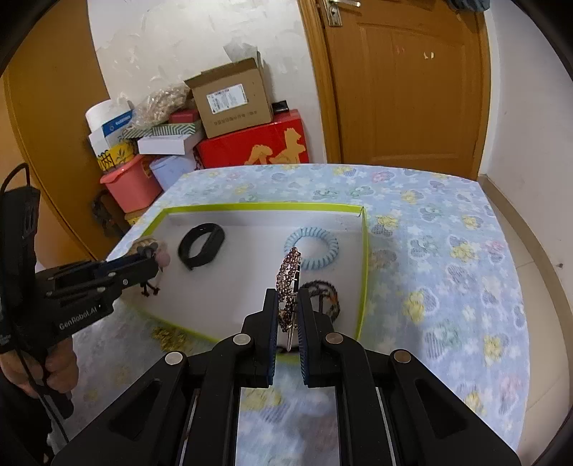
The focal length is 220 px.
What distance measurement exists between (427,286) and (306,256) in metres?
0.120

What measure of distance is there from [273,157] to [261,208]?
1.949 ft

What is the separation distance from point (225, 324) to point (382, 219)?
19.9 centimetres

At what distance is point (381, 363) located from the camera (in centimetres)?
6.2

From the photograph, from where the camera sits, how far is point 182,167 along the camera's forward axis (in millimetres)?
700

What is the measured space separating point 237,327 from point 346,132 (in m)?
0.876

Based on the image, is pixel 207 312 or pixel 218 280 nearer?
pixel 207 312

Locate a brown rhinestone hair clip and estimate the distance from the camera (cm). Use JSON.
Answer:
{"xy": [287, 274], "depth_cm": 14.5}

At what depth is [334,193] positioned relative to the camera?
285 mm

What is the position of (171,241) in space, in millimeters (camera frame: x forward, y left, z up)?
(286, 163, -1)

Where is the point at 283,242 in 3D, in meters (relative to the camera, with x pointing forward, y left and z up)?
(0.236, 0.002, -0.002)

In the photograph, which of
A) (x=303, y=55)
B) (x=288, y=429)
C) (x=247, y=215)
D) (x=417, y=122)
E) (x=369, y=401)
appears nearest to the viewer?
(x=369, y=401)

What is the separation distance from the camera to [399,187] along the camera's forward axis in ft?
0.881

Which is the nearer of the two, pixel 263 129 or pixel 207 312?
pixel 207 312

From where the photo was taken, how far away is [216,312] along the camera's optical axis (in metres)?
0.192

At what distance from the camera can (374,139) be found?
825 millimetres

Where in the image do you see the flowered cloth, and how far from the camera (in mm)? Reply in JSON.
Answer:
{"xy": [448, 251], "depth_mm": 183}

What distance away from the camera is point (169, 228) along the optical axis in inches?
11.93

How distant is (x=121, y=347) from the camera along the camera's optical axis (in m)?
0.176
